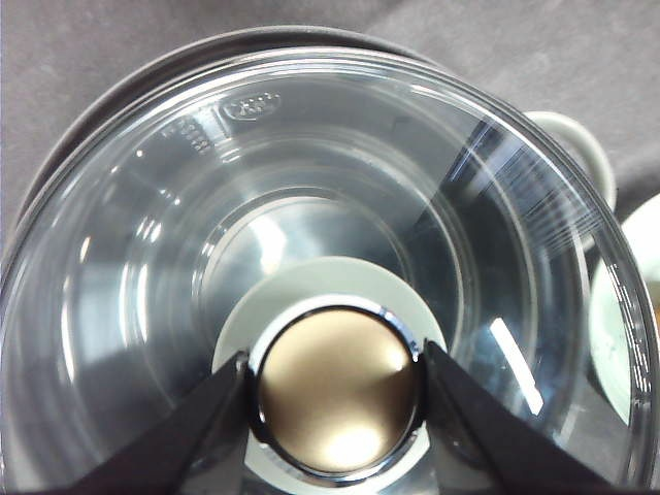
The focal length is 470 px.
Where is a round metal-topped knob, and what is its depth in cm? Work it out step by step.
Pixel: (337, 386)
Edges: (338, 308), (338, 473)
Size in the image = 473 − 308 = 165 px
True size ≈ 4.0 cm
Depth = focal length × true size ÷ size in the image = 470 × 4.0 ÷ 165 = 11.4 cm
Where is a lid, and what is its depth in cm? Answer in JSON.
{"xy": [283, 177], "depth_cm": 26.1}
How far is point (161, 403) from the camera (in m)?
0.239
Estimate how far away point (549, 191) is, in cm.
19.5
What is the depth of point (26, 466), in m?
0.166
